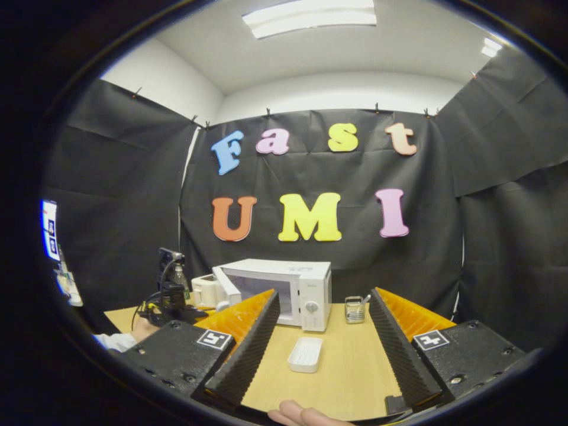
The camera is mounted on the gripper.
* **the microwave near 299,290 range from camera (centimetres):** 55.9
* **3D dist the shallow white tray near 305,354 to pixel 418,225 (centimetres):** 94.0
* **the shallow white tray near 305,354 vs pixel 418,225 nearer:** shallow white tray near 305,354
